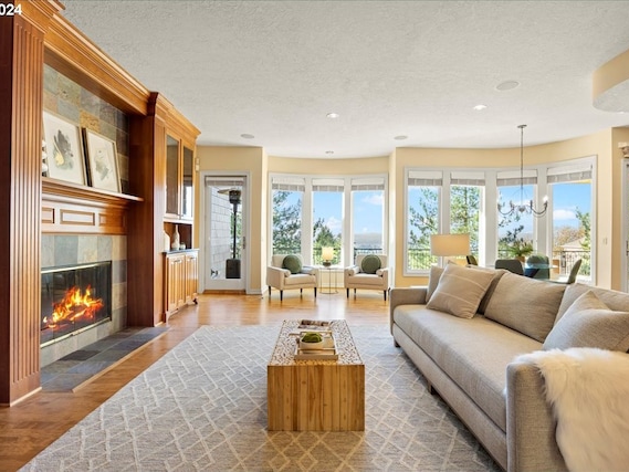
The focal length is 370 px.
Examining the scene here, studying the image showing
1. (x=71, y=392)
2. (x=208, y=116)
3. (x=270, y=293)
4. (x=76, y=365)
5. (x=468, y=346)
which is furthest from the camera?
(x=270, y=293)

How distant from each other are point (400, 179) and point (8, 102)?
18.8 ft

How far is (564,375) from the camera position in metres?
1.40

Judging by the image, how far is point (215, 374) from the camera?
9.83ft

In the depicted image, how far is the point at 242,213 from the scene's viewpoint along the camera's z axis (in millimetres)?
7118

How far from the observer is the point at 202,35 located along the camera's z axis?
3026 millimetres

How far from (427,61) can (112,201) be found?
3492 millimetres

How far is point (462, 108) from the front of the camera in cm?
463

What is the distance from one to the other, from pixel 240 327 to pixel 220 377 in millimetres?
1576

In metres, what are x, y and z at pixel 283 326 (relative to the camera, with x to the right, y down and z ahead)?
(-0.25, 0.75, 3.05)

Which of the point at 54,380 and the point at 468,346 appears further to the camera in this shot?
the point at 54,380

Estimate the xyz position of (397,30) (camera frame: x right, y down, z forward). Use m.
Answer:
(0.65, -1.61, 2.87)

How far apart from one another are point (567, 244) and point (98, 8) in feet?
23.3

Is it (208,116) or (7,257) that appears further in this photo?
(208,116)

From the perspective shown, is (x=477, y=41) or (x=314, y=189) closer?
(x=477, y=41)

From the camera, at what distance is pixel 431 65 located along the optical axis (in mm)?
3451

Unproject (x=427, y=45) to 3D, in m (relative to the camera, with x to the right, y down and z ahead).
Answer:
(0.95, -1.61, 3.08)

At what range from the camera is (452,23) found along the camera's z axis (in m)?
2.76

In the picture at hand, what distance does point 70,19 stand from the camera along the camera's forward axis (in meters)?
2.87

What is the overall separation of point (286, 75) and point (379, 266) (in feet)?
13.2

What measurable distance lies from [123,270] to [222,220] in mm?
2862

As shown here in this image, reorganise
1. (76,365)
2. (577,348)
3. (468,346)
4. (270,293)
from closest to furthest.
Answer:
(577,348), (468,346), (76,365), (270,293)

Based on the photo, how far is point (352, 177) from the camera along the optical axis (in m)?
7.77
